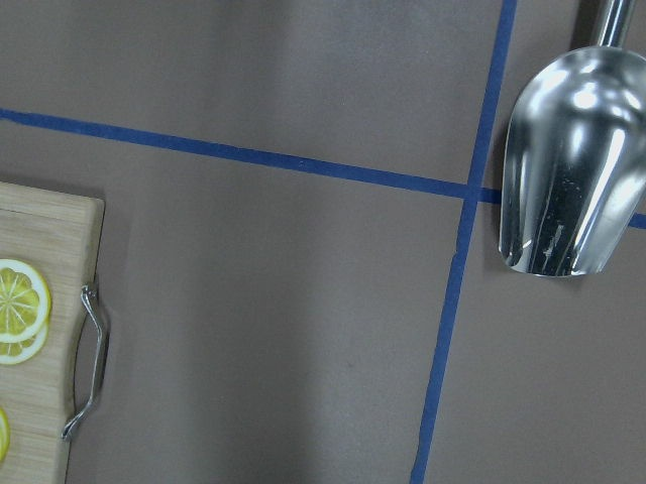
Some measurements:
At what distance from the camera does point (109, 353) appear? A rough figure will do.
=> 0.35 m.
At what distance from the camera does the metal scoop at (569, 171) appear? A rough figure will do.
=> 0.30 m.
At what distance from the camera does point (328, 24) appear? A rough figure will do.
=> 0.33 m.
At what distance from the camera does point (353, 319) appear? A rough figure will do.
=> 0.34 m.
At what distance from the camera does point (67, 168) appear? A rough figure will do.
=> 0.34 m.
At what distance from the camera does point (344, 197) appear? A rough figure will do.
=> 0.34 m.
